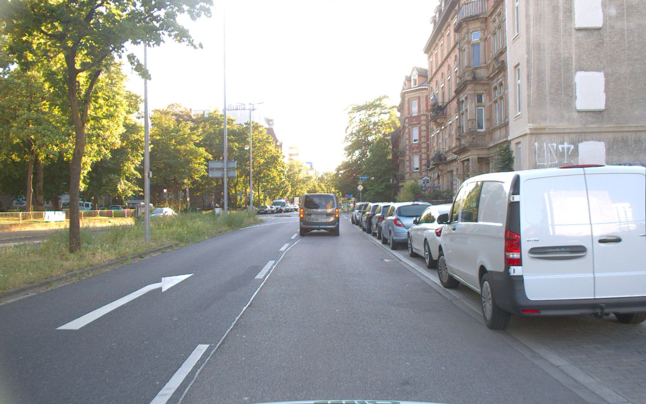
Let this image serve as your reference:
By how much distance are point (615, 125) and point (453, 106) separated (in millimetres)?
18112

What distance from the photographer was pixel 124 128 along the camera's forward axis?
45.7 m

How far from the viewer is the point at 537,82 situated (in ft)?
83.8

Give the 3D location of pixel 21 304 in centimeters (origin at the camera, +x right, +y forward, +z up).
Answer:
(-447, 791, -147)

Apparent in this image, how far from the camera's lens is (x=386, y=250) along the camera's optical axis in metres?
17.7

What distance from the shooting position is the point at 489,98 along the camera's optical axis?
1288 inches

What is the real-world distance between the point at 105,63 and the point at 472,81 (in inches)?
939

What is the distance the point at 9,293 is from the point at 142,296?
195 centimetres

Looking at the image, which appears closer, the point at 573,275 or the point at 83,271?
the point at 573,275

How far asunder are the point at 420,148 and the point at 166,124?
32345mm

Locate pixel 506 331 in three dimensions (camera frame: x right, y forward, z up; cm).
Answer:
(213, 651, -152)

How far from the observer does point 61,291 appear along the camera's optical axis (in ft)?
29.6

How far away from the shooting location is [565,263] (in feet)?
17.7

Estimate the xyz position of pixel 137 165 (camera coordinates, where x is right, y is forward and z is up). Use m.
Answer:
(-19.37, 55.21, 3.24)

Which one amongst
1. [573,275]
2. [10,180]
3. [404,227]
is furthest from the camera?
[10,180]

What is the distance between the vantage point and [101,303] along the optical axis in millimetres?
8056

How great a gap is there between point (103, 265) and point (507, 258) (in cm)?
920

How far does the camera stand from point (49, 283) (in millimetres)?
9485

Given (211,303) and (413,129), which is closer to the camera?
(211,303)

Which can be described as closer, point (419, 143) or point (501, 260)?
point (501, 260)

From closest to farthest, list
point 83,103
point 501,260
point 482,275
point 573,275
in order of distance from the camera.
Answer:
point 573,275 < point 501,260 < point 482,275 < point 83,103

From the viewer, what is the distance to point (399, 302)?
8353 mm

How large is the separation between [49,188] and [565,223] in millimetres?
50163
